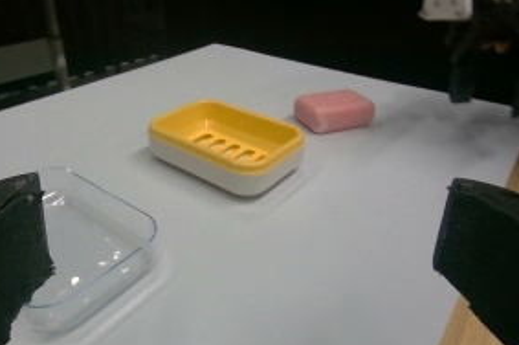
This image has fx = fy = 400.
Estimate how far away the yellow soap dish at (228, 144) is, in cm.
36.8
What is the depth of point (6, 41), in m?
1.89
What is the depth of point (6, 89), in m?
2.13
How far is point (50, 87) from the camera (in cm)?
226.0
